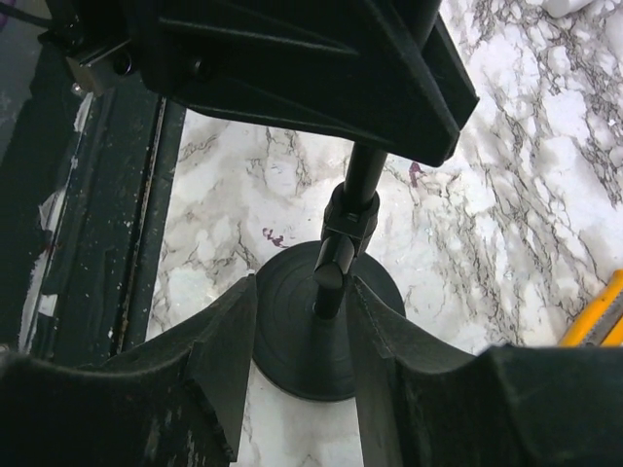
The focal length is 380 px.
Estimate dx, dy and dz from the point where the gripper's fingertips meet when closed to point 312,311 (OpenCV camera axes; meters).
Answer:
(0.005, 0.032, 0.110)

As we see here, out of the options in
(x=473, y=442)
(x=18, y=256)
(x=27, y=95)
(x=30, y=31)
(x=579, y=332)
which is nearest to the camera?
(x=473, y=442)

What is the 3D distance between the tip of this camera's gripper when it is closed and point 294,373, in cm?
12.3

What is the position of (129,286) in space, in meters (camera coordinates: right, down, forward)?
(-0.143, 0.039, 0.294)

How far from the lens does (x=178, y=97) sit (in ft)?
0.35

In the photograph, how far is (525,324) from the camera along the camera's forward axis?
28.2 centimetres

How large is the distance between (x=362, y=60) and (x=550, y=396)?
0.265 ft

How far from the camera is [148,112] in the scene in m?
0.36

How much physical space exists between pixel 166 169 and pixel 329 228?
0.788ft

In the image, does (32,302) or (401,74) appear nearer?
(401,74)

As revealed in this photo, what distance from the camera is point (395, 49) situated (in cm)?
8.5

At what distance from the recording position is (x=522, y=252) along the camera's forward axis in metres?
0.30

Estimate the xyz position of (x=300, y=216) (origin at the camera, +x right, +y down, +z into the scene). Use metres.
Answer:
(-0.012, -0.016, 0.315)

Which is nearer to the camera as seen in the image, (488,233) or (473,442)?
(473,442)

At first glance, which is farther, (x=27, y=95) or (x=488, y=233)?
(x=27, y=95)

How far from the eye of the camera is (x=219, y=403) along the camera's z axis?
90 mm

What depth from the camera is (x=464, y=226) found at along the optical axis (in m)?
0.31

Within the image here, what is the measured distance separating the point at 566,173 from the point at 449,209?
0.11 meters

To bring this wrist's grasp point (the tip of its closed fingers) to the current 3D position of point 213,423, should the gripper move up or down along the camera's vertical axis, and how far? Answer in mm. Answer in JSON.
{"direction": "down", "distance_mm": 23}

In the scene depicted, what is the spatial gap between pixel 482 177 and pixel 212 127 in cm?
24.4

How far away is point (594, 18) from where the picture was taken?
1.327 ft

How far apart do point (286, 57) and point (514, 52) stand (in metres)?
0.39

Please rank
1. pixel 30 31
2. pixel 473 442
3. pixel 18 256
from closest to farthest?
pixel 473 442 < pixel 18 256 < pixel 30 31

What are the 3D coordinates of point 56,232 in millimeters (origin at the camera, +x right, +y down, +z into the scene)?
(-209, -3, 306)

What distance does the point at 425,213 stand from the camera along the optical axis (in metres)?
0.32

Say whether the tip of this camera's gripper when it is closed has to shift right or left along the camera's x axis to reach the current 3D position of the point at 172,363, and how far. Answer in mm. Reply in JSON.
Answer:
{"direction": "left", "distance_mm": 20}

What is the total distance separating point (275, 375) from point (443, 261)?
0.506 ft
